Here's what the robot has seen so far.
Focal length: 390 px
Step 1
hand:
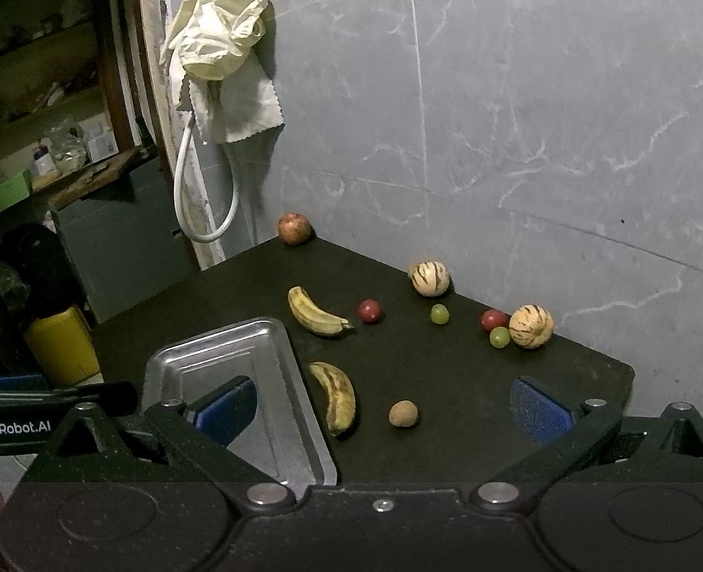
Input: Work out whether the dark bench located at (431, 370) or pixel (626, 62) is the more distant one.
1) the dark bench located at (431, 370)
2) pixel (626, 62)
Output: 1
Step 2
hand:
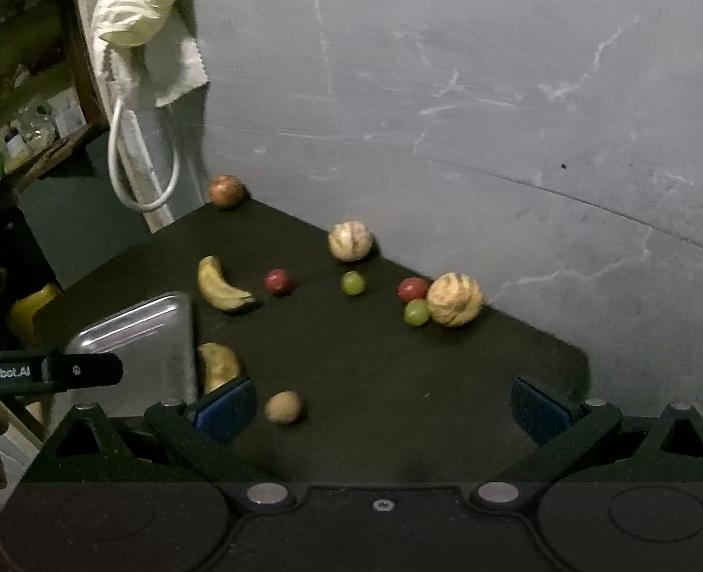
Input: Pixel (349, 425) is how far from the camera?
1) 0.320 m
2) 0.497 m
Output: 1
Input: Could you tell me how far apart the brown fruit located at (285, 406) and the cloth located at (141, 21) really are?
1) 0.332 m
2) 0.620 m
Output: 2
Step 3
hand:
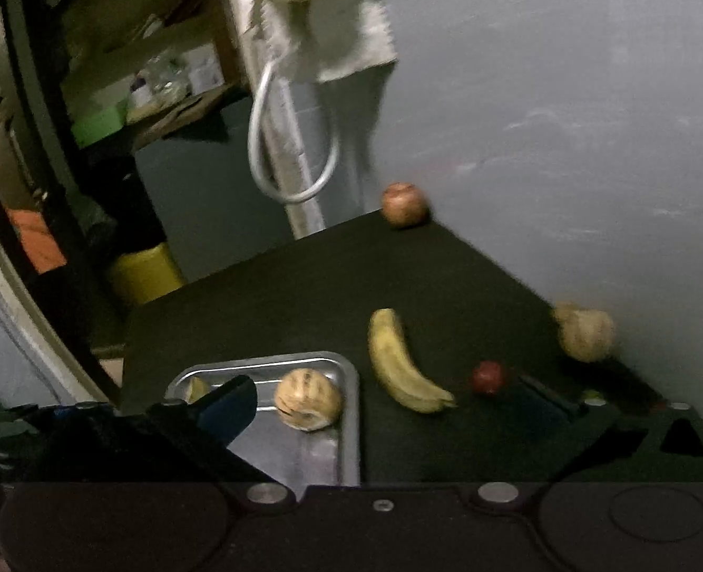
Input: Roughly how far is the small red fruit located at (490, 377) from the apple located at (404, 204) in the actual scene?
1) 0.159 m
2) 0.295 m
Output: 2
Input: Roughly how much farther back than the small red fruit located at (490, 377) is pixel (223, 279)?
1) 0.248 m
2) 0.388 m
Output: 1
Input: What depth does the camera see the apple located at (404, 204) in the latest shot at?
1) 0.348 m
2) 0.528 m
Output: 2
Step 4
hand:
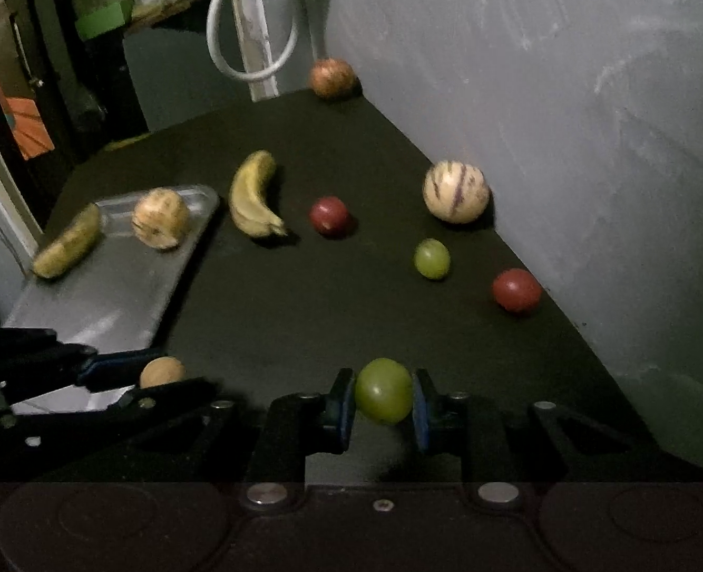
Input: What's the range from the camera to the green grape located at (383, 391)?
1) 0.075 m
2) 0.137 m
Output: 2
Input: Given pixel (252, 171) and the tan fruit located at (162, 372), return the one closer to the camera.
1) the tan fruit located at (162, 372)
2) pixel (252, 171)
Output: 1
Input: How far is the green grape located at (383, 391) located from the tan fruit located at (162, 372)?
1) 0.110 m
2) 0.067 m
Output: 1
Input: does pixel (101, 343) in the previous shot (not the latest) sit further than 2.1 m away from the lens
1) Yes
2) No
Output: 2
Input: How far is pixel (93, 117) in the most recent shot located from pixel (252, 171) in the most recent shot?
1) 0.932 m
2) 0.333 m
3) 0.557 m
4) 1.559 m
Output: 4
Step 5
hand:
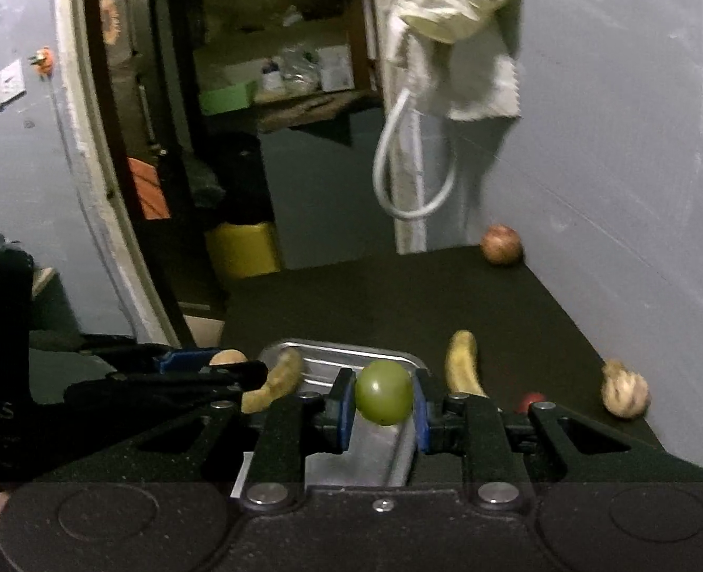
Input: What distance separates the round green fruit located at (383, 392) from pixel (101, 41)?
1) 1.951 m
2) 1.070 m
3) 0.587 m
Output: 2
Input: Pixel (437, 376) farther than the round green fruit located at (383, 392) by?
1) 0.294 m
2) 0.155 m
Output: 1
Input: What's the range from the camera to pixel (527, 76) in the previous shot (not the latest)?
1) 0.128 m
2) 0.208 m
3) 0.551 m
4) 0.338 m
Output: 2
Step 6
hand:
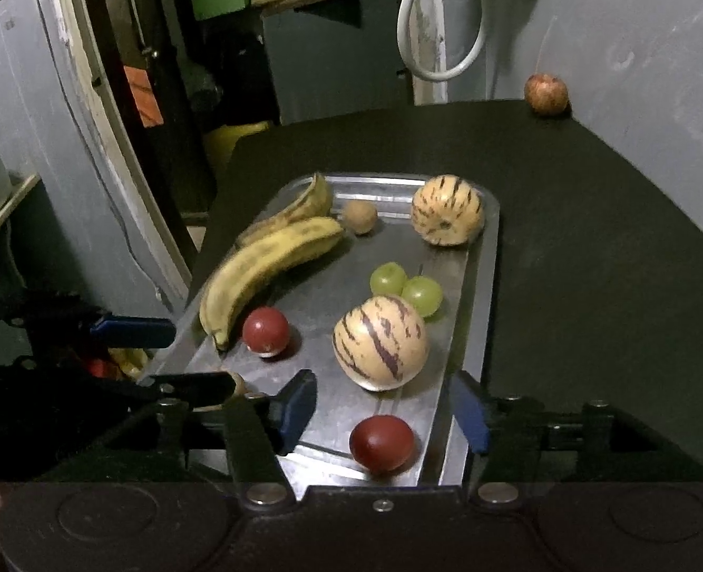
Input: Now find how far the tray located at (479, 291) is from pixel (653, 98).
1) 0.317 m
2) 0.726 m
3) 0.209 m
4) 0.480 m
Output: 1
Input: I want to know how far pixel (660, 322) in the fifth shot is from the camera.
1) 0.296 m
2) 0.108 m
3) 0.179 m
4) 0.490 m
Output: 1
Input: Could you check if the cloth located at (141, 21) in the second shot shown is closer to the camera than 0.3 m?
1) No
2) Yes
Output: 1
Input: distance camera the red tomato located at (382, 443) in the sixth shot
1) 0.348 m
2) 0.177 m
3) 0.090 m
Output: 2
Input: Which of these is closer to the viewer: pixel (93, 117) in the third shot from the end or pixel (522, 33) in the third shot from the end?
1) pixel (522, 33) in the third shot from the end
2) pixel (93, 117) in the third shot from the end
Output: 1
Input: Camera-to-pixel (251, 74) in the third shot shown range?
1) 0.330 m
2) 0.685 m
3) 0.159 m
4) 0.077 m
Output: 2
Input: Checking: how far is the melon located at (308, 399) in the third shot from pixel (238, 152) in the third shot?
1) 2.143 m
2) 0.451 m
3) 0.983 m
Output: 3
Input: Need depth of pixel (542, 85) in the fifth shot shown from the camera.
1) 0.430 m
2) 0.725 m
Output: 1
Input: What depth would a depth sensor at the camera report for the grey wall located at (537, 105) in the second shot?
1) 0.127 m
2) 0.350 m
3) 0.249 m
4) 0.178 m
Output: 3
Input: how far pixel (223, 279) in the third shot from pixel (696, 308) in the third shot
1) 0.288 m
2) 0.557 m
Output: 2
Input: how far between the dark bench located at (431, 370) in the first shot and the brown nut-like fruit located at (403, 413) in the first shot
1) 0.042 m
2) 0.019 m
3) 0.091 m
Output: 3
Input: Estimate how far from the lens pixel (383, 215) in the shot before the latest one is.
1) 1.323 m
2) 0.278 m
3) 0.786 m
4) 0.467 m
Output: 1
